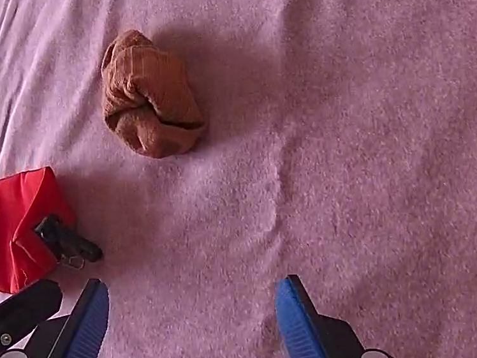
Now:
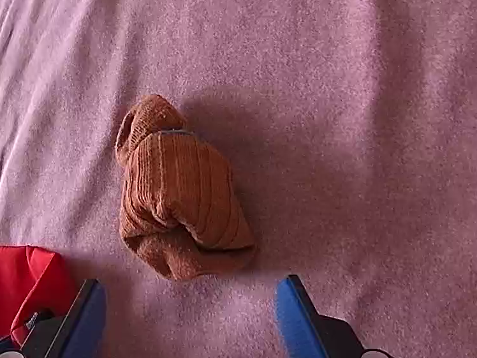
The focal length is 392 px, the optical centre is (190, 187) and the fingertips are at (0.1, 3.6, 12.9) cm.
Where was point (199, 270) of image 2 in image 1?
[161, 137]
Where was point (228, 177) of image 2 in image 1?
[182, 72]
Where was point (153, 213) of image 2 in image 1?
[124, 90]
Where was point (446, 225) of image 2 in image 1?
[348, 88]
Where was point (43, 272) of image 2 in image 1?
[39, 187]
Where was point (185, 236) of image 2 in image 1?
[148, 109]
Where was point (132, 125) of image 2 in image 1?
[113, 49]
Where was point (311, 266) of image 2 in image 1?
[246, 129]
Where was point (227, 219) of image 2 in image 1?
[179, 96]
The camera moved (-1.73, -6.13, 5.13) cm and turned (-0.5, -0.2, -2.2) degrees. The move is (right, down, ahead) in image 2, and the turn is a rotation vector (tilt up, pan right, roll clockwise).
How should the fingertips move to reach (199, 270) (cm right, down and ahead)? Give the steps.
Same point in image 1: (161, 137)
Lens distortion: small
Corrected for the turn = (161, 137) rotated by (0.5, 0.2, 2.2) degrees = (164, 132)
Shift in y = 132 − 270 = -138 px
Pixels from centre = 132 − 187 = -55 px
Depth = (focal length × move down − pixels from centre × move ahead) ÷ shift = (392 × (-6.13) − (-55) × 5.13) ÷ (-138) = (-2402.96 − (-282.15)) ÷ (-138) = -2120.81 ÷ (-138) = 15.4 cm
Right of the camera = (x − centre x) × depth ÷ focal length = (199 − 190) × 15.4 ÷ 392 = 0.4 cm
Down from the camera = (y − centre y) × depth ÷ focal length = (270 − 187) × 15.4 ÷ 392 = 3.3 cm
Offset = (right, down, depth) − fingertips = (0.4, 3.3, 15.4) − (0.1, 3.6, 12.9) = (0.3, -0.3, 2.5) cm
Is that point where the fingertips would close? no
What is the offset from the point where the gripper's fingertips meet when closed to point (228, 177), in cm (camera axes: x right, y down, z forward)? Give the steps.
Same point in image 1: (182, 72)
Lens distortion: small
Corrected for the turn = (182, 72) rotated by (0.5, 0.2, 2.2) degrees = (188, 68)
Shift in y = 68 − 177 = -109 px
Pixels from centre = 68 − 187 = -119 px
Depth = (focal length × move down − pixels from centre × move ahead) ÷ shift = (392 × (-6.13) − (-119) × 5.13) ÷ (-109) = (-2402.96 − (-610.47)) ÷ (-109) = -1792.49 ÷ (-109) = 16.4 cm
Right of the camera = (x − centre x) × depth ÷ focal length = (228 − 190) × 16.4 ÷ 392 = 1.6 cm
Down from the camera = (y − centre y) × depth ÷ focal length = (177 − 187) × 16.4 ÷ 392 = -0.4 cm
Offset = (right, down, depth) − fingertips = (1.6, -0.4, 16.4) − (0.1, 3.6, 12.9) = (1.5, -4.0, 3.5) cm
Is that point where the fingertips would close? no
